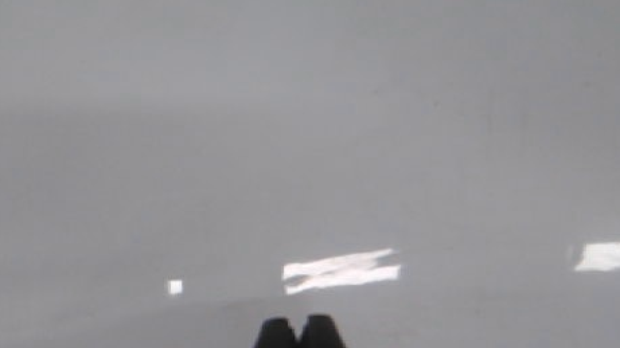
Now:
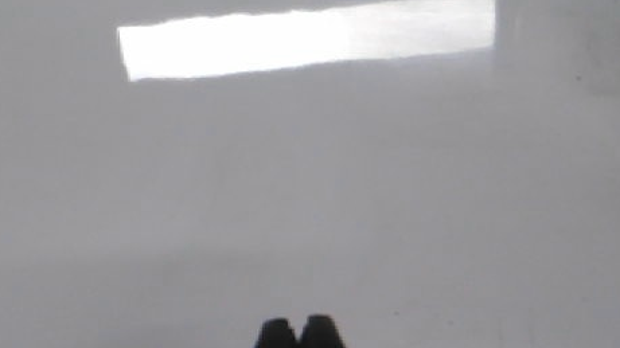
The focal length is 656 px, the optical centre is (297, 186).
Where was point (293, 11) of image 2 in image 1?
out of view
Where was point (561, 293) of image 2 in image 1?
[560, 82]
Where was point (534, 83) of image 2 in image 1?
out of view
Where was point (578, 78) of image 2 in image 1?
out of view
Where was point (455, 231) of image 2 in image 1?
[449, 8]
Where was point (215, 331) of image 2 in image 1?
[171, 108]
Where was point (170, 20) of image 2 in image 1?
out of view
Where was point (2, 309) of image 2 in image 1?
out of view
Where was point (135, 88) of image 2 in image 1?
out of view
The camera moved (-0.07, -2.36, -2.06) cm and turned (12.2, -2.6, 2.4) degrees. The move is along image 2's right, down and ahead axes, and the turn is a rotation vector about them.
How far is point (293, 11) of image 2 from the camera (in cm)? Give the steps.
Match in image 1: out of view, so can't triangulate
Depth ~ 20.8 cm
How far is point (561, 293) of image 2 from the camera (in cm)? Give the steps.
Match in image 1: (560, 82)
Lens distortion: small
Without the rotation = (560, 82) rotated by (-12.2, 2.6, -2.4) degrees = (590, 210)
Disparity in y = 210 - 293 = -83 px
Pixels from centre = 210 - 186 = 24 px
Depth = (focal length * move down - pixels from centre * move ahead) / disparity = (656 * (-2.36) - 24 * (-2.06)) / (-83) = (-1548.16 - (-49.44)) / (-83) = -1498.72 / (-83) = 18.1 cm
